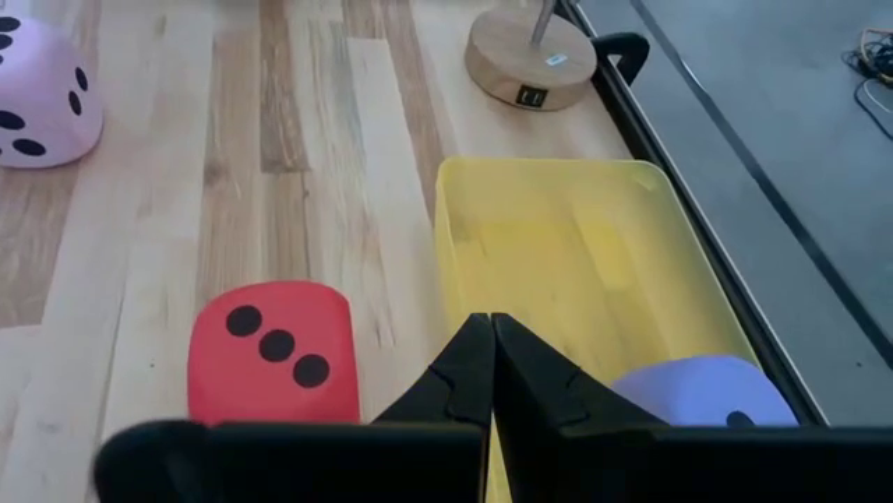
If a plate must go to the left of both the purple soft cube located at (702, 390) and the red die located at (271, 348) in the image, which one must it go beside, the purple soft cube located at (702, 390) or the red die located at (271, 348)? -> the red die
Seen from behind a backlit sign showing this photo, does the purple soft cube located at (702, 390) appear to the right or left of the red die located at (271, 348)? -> left
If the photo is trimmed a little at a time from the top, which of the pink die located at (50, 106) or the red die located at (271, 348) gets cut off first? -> the pink die
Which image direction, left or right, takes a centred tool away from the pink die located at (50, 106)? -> right
